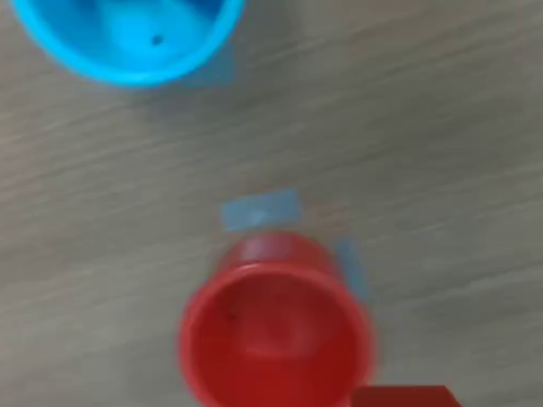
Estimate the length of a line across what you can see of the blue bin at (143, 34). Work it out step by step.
True size ≈ 8.5 cm
Edges: (27, 30), (232, 30)
Apparent size = 232 − 27 = 205 px
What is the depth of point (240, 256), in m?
0.33
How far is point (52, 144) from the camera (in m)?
0.36
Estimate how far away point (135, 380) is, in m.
0.40
